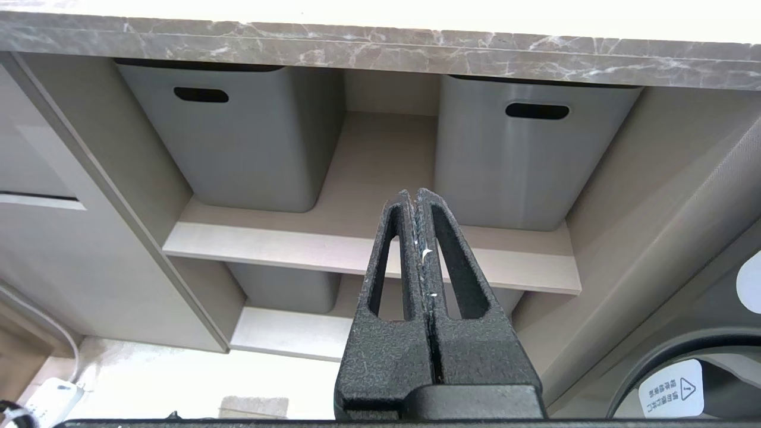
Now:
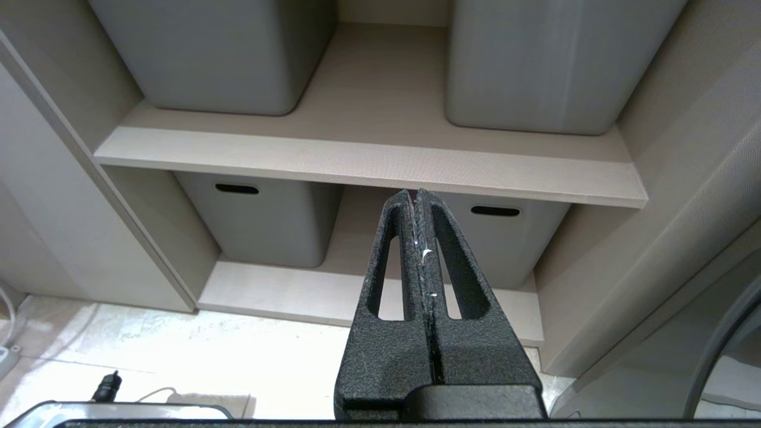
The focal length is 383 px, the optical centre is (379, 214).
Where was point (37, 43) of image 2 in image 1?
[131, 182]
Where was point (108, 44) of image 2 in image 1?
[172, 164]
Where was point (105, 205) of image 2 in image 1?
[166, 281]
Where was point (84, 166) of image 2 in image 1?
[155, 258]
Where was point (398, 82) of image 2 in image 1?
[395, 176]
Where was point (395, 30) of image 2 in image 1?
[393, 120]
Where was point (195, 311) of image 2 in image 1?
[227, 351]
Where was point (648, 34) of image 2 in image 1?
[576, 175]
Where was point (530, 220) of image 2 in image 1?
hidden
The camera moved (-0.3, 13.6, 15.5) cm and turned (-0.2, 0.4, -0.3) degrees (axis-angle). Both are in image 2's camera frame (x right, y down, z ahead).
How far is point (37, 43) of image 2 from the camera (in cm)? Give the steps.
Same point in image 1: (131, 182)
Lens distortion: small
Corrected for the turn = (131, 182) rotated by (0.2, -0.4, 0.3) degrees = (127, 179)
Disparity in y = 179 - 43 = 136 px
Pixels from centre = 179 - 214 = -35 px
Depth = (focal length * move down - pixels from centre * move ahead) / disparity = (383 * 13.6 - (-35) * 15.5) / 136 = (5208.8 - (-542.5)) / 136 = 5751.3 / 136 = 42.3 cm
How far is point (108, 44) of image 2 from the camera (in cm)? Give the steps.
Same point in image 1: (172, 164)
Lens distortion: small
Corrected for the turn = (172, 164) rotated by (0.2, -0.4, 0.3) degrees = (169, 161)
Disparity in y = 161 - 44 = 117 px
Pixels from centre = 161 - 214 = -53 px
Depth = (focal length * move down - pixels from centre * move ahead) / disparity = (383 * 13.6 - (-53) * 15.5) / 117 = (5208.8 - (-821.5)) / 117 = 6030.3 / 117 = 51.5 cm
